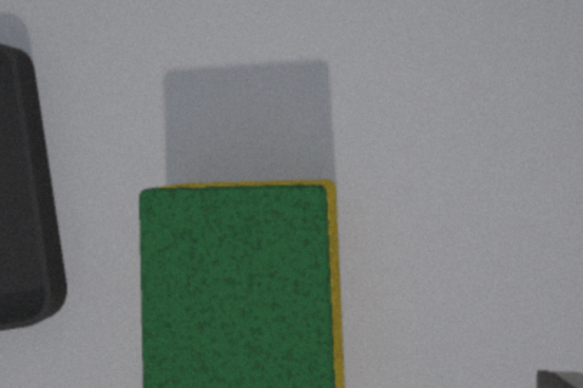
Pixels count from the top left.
Q1. If we only count the gripper's forward direction, how far is the sponge located at <242, 321> from the fingertips, in inches?
A1. 3.1 inches

Q2. Which way is the surface at <285, 378> from the hand, and how far along each of the hand's axes, in inches?
A2. right 0.2 inches; down 1.4 inches; forward 2.9 inches

Q3. What lateral correction lines the TCP up with the sponge located at <242, 321>, in inches?
A3. left 0.3 inches

